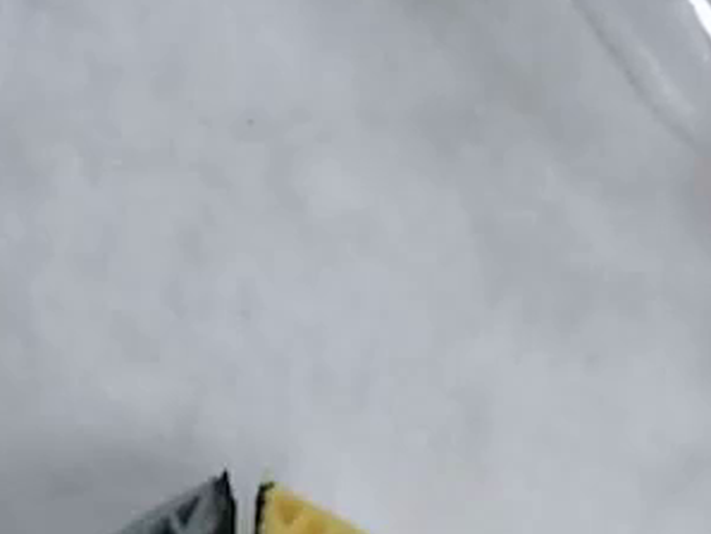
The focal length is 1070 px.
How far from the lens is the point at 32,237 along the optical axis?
16.1 centimetres

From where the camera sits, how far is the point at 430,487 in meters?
0.144

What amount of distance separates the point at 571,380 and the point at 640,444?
1.2 cm

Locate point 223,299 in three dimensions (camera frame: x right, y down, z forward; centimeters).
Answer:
(-1.9, 0.5, 15.5)

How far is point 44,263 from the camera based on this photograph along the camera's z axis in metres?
0.160

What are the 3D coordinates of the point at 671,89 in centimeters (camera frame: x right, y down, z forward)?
(4.3, -2.4, 15.2)

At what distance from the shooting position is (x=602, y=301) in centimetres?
14.7

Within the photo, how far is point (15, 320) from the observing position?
6.24 inches

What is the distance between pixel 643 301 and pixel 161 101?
7.6 cm

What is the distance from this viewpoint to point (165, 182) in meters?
0.160

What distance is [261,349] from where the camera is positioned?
15.2cm

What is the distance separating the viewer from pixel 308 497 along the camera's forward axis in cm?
14.6

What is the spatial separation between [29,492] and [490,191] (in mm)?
79

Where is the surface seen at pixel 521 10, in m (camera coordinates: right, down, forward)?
(0.024, -0.036, 0.158)

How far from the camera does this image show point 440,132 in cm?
15.6
